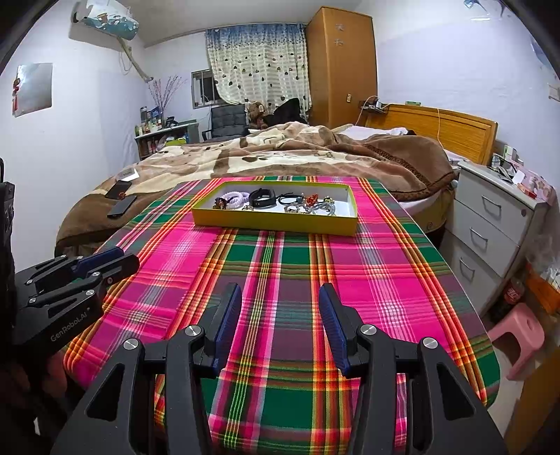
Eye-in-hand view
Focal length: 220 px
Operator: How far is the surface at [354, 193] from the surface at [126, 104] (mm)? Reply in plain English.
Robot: The actual distance between the surface at [354, 193] and the surface at [126, 104] is close to 2687 mm.
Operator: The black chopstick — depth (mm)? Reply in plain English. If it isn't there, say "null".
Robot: null
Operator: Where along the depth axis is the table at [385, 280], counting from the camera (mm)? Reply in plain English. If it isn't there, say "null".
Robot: Looking through the camera, the table at [385, 280] is about 238 mm away.
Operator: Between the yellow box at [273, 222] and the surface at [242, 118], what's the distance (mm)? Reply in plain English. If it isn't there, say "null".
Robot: Going straight from the yellow box at [273, 222] to the surface at [242, 118] covers 2526 mm.
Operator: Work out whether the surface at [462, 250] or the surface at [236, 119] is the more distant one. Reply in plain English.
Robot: Checking the surface at [462, 250] against the surface at [236, 119], the farther from the camera turns out to be the surface at [236, 119].
